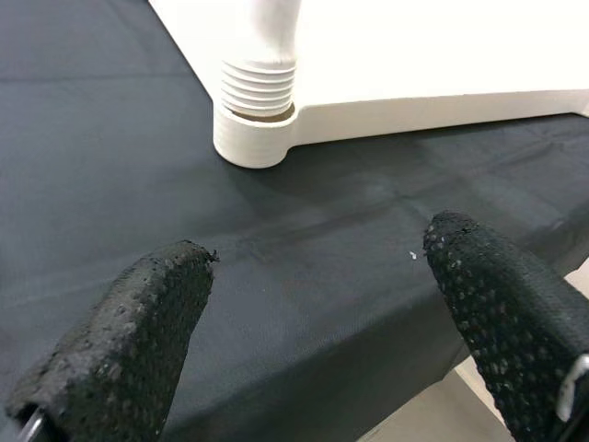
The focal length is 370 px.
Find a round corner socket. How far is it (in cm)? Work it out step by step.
Location: (254, 145)
Opposite edges: (214, 134), (294, 139)
Apparent size = √((294 - 214)² + (139 - 134)²) = 80 px
Physical size ≈ 5.3 cm
Distance from the camera = focal length × physical size / apparent size = 370 × 5.3 / 80 = 24.5 cm
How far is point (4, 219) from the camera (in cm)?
17.9
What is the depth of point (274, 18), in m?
0.189
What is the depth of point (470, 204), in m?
0.279
